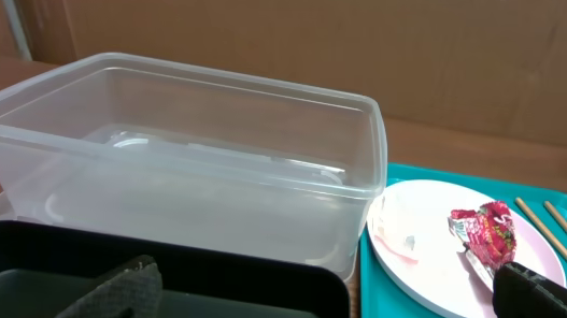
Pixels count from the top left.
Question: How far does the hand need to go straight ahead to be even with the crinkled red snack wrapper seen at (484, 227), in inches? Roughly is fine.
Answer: Looks like 8 inches.

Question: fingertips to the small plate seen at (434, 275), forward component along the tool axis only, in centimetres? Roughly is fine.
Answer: About 16 centimetres, forward only.

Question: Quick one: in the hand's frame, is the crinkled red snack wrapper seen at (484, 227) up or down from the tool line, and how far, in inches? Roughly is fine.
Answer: For the arm to point straight at the crinkled red snack wrapper seen at (484, 227), its up/down shift in the tool frame is 6 inches down.

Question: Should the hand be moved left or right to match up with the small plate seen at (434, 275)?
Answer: The small plate seen at (434, 275)? right.

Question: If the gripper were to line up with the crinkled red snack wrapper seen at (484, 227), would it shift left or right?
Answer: For the crinkled red snack wrapper seen at (484, 227), it's right.

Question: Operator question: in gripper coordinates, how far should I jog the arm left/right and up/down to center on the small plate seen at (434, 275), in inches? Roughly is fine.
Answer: To center the small plate seen at (434, 275) on the tool axis, the gripper moves 4 inches right and 6 inches down.

